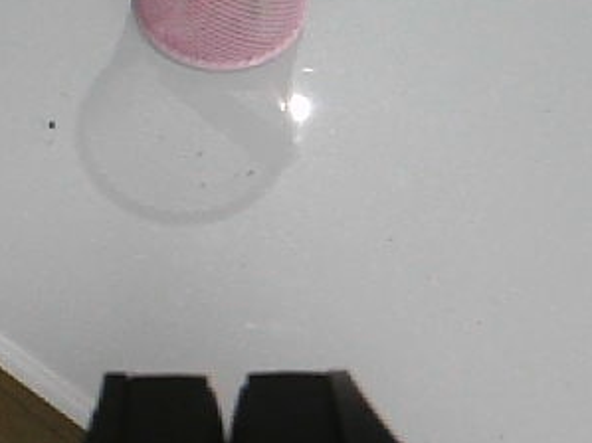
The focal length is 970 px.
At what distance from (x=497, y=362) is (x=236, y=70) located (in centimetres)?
16.7

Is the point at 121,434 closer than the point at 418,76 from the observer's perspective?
Yes

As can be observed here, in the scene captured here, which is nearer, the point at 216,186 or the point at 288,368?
the point at 288,368

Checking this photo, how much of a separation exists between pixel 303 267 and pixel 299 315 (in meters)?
0.020

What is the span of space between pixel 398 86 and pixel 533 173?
0.227ft

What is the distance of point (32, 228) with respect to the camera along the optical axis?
1.280ft

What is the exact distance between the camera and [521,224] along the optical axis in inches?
16.41

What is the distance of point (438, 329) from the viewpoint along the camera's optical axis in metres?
0.392

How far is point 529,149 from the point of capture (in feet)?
1.422

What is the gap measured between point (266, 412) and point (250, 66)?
0.339m

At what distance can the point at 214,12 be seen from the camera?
397 mm

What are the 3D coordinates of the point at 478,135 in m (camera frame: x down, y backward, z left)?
(-0.038, -0.434, -0.079)

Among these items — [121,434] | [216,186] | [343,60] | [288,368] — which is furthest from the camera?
[343,60]

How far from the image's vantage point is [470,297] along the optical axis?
15.73 inches

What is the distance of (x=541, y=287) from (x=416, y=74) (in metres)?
0.110

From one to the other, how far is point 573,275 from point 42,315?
0.213 m

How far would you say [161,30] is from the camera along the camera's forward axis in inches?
16.56

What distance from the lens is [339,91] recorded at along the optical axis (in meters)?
0.436

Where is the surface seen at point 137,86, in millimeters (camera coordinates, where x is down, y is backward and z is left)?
(-60, -426, 70)

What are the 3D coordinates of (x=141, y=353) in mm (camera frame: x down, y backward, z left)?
(51, -373, 59)

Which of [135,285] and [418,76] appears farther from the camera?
[418,76]

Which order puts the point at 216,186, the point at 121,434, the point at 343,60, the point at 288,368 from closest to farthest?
the point at 121,434, the point at 288,368, the point at 216,186, the point at 343,60

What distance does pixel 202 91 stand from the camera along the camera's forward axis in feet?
1.405
